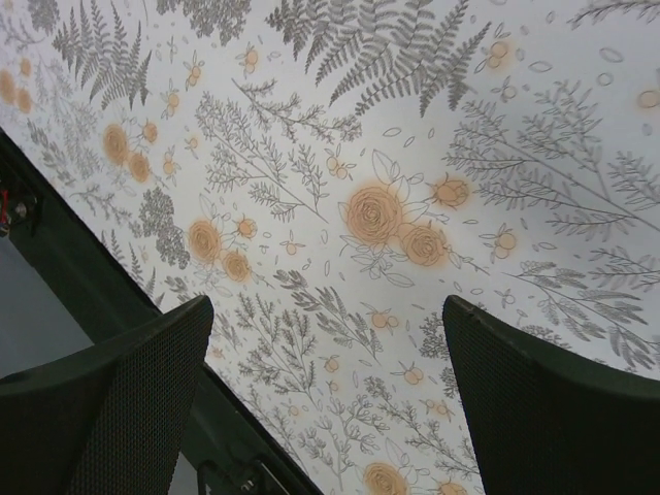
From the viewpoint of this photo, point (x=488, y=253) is 25.2 cm away.
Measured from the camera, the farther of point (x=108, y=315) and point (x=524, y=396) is point (x=108, y=315).
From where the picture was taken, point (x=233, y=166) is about 33.8 cm away.
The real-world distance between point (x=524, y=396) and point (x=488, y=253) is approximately 17.7 cm.
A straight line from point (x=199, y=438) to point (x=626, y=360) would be 40.5 cm long.
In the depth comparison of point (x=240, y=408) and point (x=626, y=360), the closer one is point (x=626, y=360).
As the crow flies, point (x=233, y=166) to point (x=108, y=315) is 27.5 cm.
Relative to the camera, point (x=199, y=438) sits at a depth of 44.2 cm.
